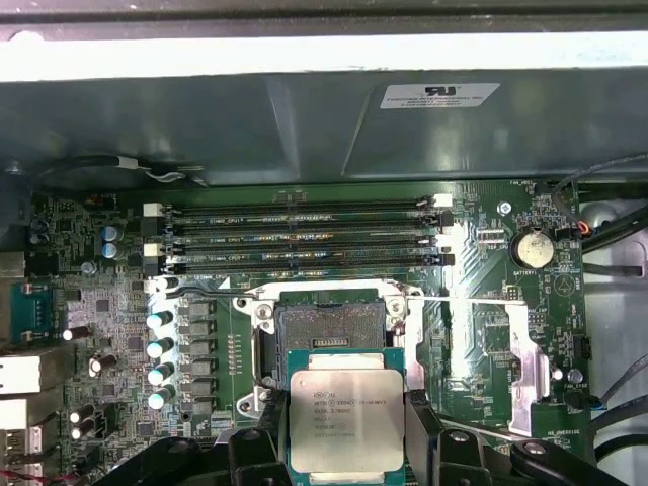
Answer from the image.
Tell me how far into the scene the open cpu socket at column 329, row 322 sits, measured from the camera. Answer in cm.
=> The camera is 21.5 cm from the open cpu socket at column 329, row 322.
Can you tell how far the coin battery at column 533, row 247 is from the camera, in cm?
=> Estimated at 21.7 cm.
Is it pixel column 441, row 449 or pixel column 397, row 262 that's farther from the camera?
=> Farther: pixel column 397, row 262
Pixel column 271, row 184 or pixel column 521, row 34: which one is farther away from the camera?
=> Pixel column 271, row 184 is further.
depth of pixel column 218, row 319
Answer in cm.
=> That's 21.6 cm.
In three-dimensional space, how far apart are pixel column 441, row 449 and the open cpu socket at column 329, row 322, in cm?
=> That's roughly 11.4 cm.
Tell me how far into the scene pixel column 505, row 328 sits, measured from the camera. Answer in cm.
=> Depth: 22.1 cm.
